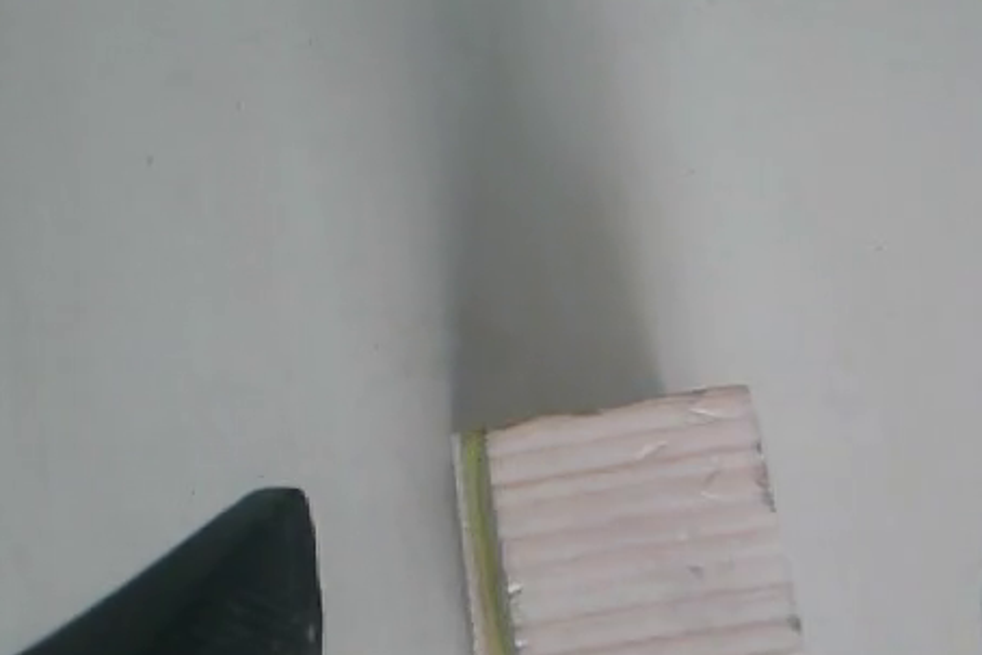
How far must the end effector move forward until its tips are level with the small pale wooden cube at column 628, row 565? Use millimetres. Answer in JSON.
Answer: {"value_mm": 55}
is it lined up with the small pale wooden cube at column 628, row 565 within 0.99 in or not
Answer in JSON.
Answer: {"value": false}
